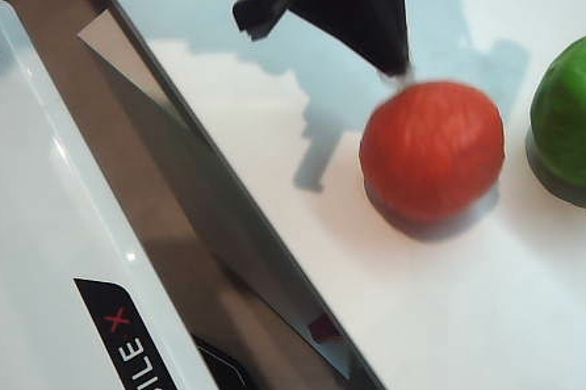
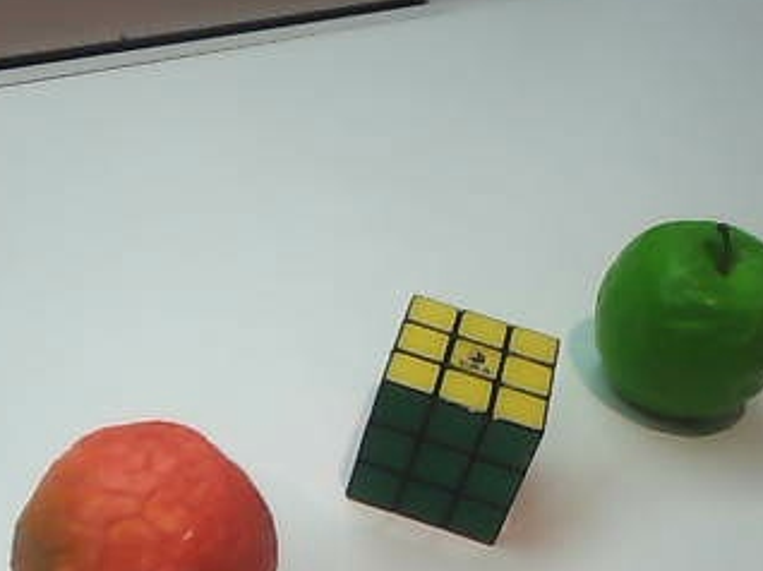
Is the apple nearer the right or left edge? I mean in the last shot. right
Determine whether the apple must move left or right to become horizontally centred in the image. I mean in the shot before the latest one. left
